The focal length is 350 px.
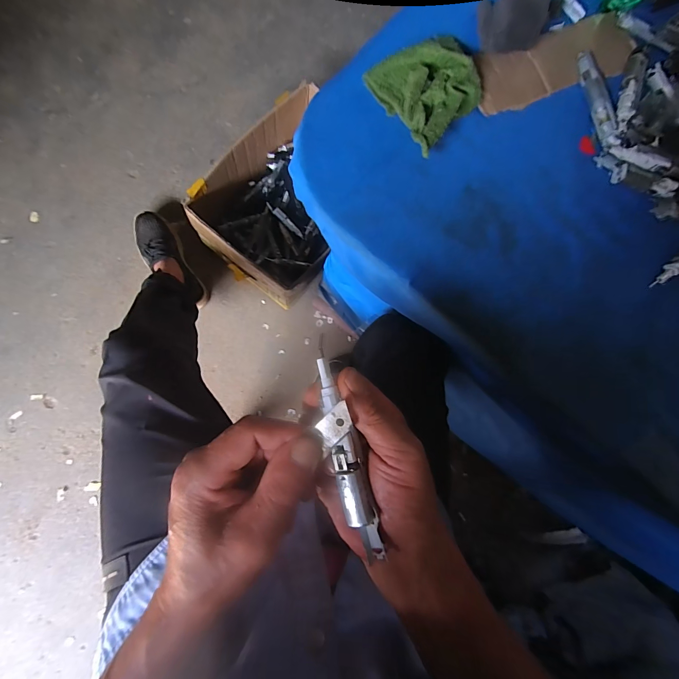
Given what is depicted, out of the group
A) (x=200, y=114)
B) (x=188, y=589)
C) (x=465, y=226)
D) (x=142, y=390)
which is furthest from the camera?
(x=200, y=114)

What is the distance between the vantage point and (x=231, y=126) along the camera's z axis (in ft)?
3.18

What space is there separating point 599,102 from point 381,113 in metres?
0.24

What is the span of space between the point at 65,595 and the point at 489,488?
106.8 centimetres

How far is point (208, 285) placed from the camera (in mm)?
921

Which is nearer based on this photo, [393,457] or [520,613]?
[393,457]

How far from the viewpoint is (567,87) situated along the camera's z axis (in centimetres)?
38.3

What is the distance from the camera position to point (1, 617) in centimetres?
75.6

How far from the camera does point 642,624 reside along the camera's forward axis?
0.71 meters

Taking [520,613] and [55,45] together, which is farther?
[55,45]

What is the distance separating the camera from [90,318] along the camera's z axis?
864mm

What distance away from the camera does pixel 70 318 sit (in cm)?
85.6

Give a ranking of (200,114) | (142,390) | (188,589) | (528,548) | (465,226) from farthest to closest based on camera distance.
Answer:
(200,114) → (528,548) → (142,390) → (465,226) → (188,589)

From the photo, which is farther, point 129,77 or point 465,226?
point 129,77

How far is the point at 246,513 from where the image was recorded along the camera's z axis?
7.96 inches

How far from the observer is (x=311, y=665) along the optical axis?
0.836ft

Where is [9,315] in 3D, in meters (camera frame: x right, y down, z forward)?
(-0.786, -0.057, 0.829)

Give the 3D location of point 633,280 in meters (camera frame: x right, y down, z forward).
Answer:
(0.309, -0.062, 0.366)

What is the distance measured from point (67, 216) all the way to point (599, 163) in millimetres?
1096

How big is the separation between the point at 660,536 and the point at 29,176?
1409 millimetres

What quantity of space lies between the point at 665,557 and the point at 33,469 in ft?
3.89

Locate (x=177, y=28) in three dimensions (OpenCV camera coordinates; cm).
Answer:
(-45.7, -87.6, 98.0)

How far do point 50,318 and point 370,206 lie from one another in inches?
35.36
